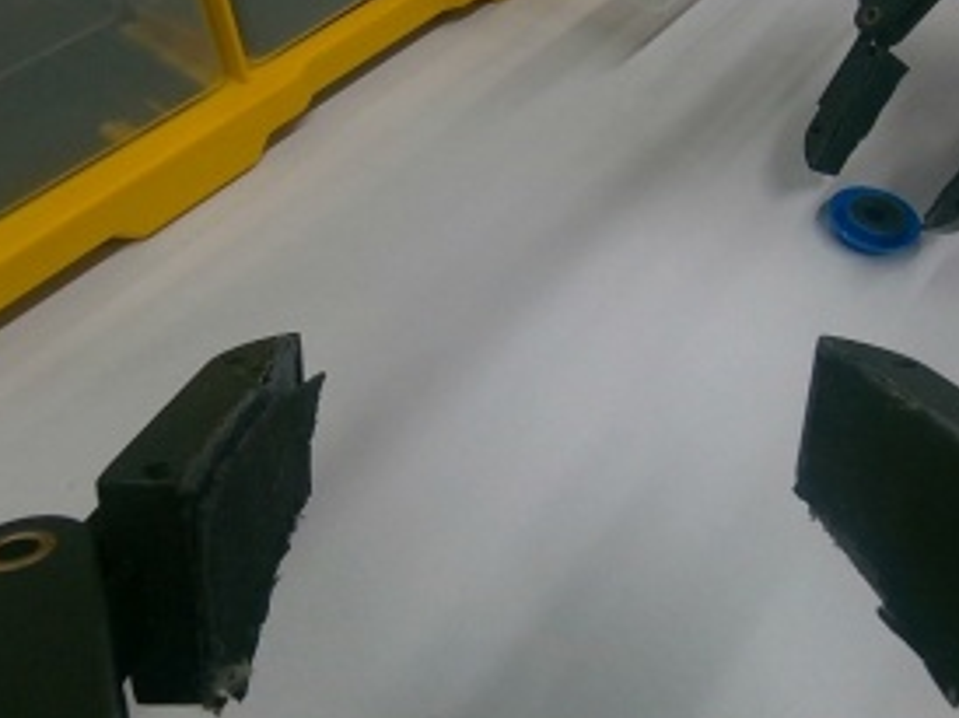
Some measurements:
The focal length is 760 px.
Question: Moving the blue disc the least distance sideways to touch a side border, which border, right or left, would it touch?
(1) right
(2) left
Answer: (1)

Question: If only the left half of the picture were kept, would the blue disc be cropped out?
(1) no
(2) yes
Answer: (2)

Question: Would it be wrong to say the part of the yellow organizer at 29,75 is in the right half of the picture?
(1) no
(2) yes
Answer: (2)

